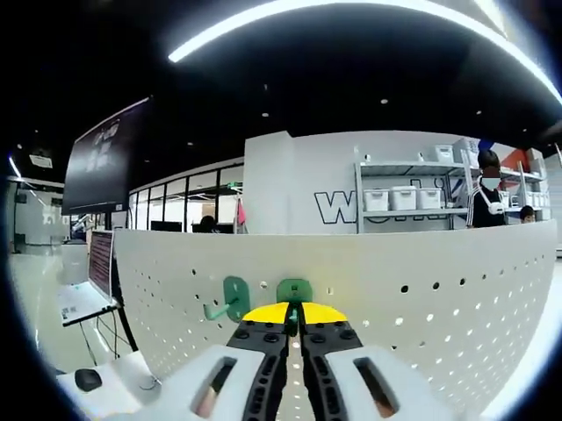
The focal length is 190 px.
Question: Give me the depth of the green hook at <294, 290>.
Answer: 12 centimeters

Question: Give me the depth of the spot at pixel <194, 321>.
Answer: 16 centimeters

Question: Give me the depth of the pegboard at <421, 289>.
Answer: 10 centimeters

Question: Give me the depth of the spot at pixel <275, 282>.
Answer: 13 centimeters

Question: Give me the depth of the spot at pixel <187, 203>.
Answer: 395 centimeters

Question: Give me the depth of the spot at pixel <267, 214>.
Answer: 271 centimeters

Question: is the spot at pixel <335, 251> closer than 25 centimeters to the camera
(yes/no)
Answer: yes

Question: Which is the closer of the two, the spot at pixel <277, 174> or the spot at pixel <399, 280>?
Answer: the spot at pixel <399, 280>

